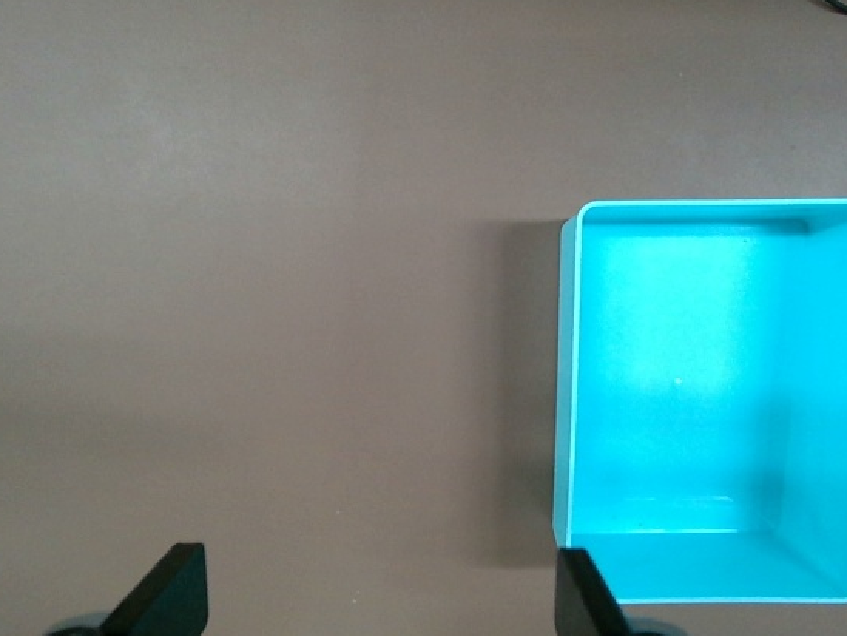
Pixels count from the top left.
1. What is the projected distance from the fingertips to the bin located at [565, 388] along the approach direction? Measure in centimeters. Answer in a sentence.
The forward offset of the bin located at [565, 388] from the gripper's fingertips along the tool axis is 33.5 centimetres.
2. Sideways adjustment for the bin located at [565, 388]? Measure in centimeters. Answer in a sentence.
The lateral offset of the bin located at [565, 388] from the gripper fingertips is 13.0 centimetres right.
